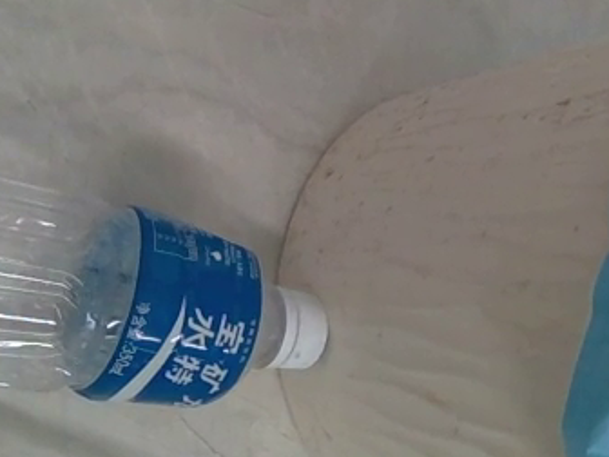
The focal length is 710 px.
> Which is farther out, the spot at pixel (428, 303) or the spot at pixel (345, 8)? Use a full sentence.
Between the spot at pixel (345, 8) and the spot at pixel (428, 303), the one that lies farther from the camera is the spot at pixel (345, 8).
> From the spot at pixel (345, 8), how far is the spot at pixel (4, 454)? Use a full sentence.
Taking depth into account, the spot at pixel (345, 8) and the spot at pixel (4, 454) are 0.241 m apart.
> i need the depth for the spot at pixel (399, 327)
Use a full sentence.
The spot at pixel (399, 327) appears at a camera distance of 0.245 m.
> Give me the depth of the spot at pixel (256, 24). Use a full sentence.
The z-distance from the camera to the spot at pixel (256, 24) is 0.311 m.
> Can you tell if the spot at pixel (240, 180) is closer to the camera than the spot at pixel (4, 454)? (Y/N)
N.
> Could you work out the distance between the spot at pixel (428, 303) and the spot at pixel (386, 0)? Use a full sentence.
As the crow flies, the spot at pixel (428, 303) to the spot at pixel (386, 0) is 0.185 m.
